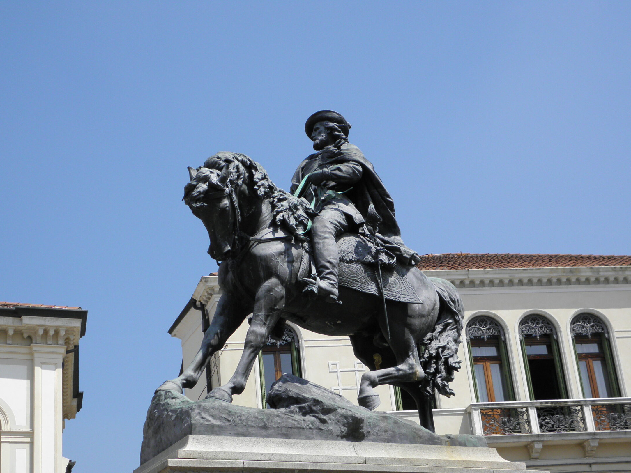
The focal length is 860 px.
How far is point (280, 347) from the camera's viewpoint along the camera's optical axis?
937 inches

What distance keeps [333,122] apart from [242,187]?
1.38m

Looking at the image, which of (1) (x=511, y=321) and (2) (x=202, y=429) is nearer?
(2) (x=202, y=429)

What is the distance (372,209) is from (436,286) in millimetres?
812

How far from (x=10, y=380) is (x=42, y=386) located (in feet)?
2.50

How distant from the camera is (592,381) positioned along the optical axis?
2536 centimetres

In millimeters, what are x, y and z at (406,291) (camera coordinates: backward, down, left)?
(-6321, 404, -668)

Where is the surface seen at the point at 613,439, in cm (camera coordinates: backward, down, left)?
(-2381, 556, -817)

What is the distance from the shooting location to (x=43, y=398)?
19.9 metres

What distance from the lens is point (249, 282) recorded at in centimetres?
579

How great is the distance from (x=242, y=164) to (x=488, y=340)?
20344 millimetres

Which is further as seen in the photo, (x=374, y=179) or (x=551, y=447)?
(x=551, y=447)

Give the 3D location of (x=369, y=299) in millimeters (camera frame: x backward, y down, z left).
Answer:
(-6170, 449, -388)

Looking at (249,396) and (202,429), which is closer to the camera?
(202,429)

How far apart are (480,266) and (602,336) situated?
4.08 meters

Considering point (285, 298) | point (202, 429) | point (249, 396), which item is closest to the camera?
point (202, 429)

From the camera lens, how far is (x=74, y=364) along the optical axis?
23.1 m

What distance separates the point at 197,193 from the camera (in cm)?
555

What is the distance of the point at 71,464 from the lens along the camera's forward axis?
2361cm

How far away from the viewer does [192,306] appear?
2507cm

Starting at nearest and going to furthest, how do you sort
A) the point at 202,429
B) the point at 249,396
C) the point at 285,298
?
1. the point at 202,429
2. the point at 285,298
3. the point at 249,396

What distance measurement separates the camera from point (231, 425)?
500 cm

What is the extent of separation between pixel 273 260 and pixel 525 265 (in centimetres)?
2177
